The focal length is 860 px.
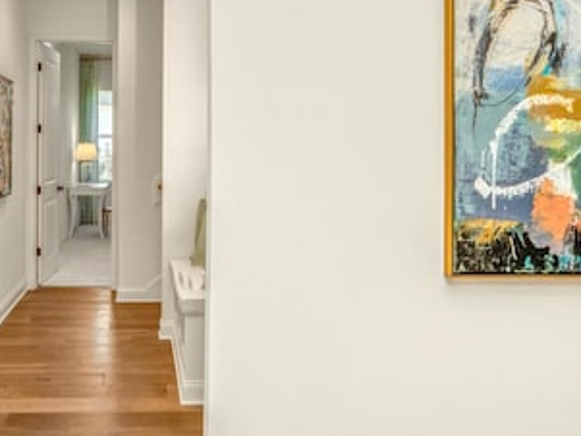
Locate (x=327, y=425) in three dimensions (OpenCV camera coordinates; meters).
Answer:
(0.12, 0.68, 2.94)

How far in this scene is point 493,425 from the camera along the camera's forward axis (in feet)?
9.61

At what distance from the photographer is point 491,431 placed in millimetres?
2931

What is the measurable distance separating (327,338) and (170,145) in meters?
2.92

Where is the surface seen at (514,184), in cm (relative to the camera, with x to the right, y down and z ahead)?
(74, -11, 283)

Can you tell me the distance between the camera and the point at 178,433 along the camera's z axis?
387 cm

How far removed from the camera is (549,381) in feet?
9.58

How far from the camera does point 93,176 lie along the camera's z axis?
1273 centimetres

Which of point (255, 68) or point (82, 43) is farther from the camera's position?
point (82, 43)

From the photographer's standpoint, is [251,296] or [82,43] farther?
[82,43]

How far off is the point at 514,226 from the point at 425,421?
28.1 inches

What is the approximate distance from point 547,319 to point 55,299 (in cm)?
520

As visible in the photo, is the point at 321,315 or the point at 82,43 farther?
the point at 82,43

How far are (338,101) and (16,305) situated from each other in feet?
16.1

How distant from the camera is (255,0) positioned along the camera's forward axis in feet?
9.17

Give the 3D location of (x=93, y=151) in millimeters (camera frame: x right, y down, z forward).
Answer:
(-2729, -934, 12088)

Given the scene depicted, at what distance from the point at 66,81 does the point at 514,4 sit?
9758 millimetres

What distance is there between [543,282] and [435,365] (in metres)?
0.46

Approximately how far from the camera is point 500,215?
2.85 metres

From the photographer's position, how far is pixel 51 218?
8.49 meters

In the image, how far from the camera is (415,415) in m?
2.93
